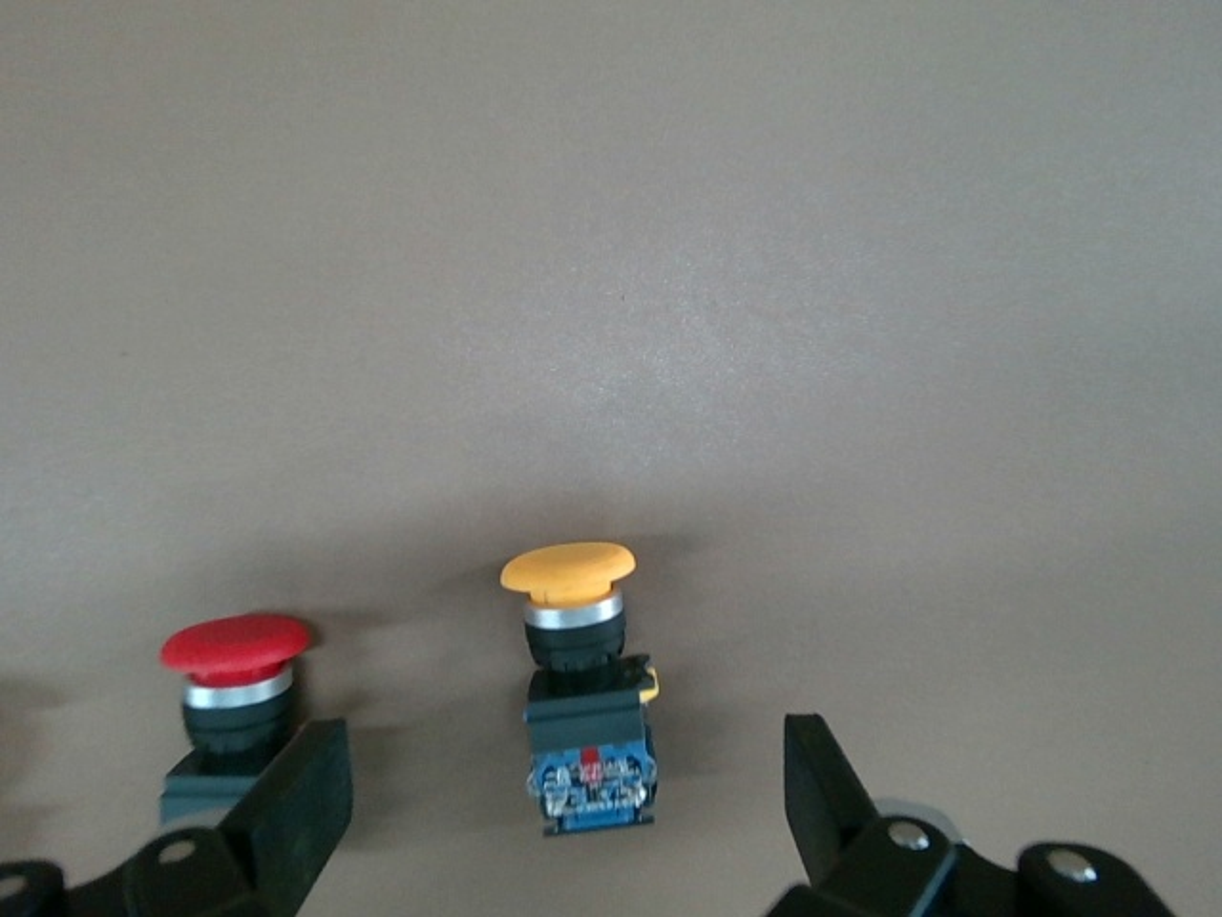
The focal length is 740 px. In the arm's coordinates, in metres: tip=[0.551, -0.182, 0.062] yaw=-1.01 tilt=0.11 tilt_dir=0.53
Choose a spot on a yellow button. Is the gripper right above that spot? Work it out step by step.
Yellow button: pixel (575, 574)
Going straight down, the gripper lands at: (576, 666)
Gap right in the image ≈ 0.000 m
Gap up in the image ≈ 0.026 m
Image right, in the arm's axes = (cos(yaw), sin(yaw)) = (cos(-1.01), sin(-1.01)) = (0.532, -0.847)
Image up, in the arm's axes = (-sin(yaw), cos(yaw)) = (0.847, 0.532)
Move = gap right * image right + gap up * image up = 0.000 * (0.532, -0.847) + 0.026 * (0.847, 0.532) = (0.022, 0.014) m
Goal = tip + move = (0.551, -0.182) + (0.022, 0.014) = (0.573, -0.168) m
Distance to move = sqrt(0.022^2 + 0.014^2) = 0.026 m
Lined up (within 0.02 m)? 0.026 >= 0.02, so no
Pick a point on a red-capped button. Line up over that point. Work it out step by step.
Red-capped button: pixel (235, 650)
Going straight down, the gripper lands at: (576, 666)
Gap right in the image ≈ -0.099 m
Gap up in the image ≈ 0.006 m
Image right, in the arm's axes = (cos(yaw), sin(yaw)) = (cos(-1.01), sin(-1.01)) = (0.532, -0.847)
Image up, in the arm's axes = (-sin(yaw), cos(yaw)) = (0.847, 0.532)
Move = gap right * image right + gap up * image up = -0.099 * (0.532, -0.847) + 0.006 * (0.847, 0.532) = (-0.048, 0.087) m
Goal = tip + move = (0.551, -0.182) + (-0.048, 0.087) = (0.503, -0.095) m
Distance to move = sqrt((-0.048)^2 + 0.087^2) = 0.099 m
Lined up to begin with (within 0.02 m)? 0.099 >= 0.02, so no
